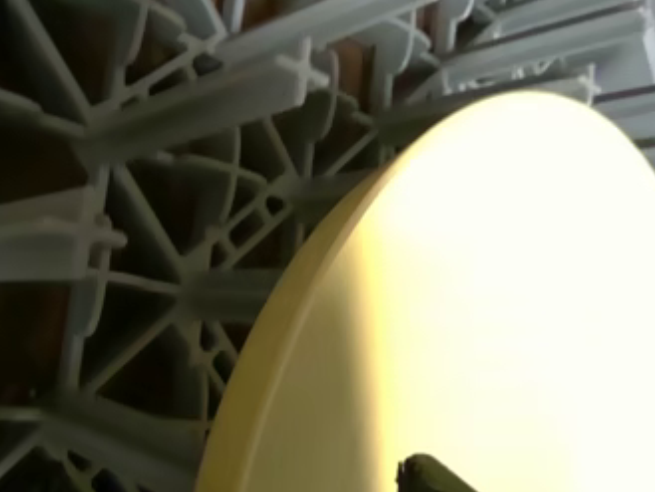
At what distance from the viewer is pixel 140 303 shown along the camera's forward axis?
0.180 metres

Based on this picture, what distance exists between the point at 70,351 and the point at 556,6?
0.245 metres

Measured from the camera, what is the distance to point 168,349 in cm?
18.4

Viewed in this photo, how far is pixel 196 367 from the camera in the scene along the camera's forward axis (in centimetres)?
18.5

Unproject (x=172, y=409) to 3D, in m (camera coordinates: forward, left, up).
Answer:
(0.187, 0.046, -0.049)

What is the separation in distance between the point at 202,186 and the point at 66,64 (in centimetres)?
5.1

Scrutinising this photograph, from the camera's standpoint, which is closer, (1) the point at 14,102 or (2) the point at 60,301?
(1) the point at 14,102

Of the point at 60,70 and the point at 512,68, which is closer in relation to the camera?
the point at 60,70

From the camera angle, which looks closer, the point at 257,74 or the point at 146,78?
the point at 257,74

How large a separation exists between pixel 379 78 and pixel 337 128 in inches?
1.41

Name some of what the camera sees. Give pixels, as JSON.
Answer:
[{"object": "pale yellow plate", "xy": [478, 303]}]

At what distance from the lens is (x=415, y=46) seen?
26.1cm

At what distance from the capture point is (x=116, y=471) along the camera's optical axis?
0.437 feet

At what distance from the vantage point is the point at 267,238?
211mm

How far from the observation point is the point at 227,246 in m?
0.197

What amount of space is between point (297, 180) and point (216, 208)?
0.124ft

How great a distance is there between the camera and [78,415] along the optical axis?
14.7 centimetres

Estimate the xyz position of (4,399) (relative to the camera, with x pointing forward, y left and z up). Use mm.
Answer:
(157, 84, -40)
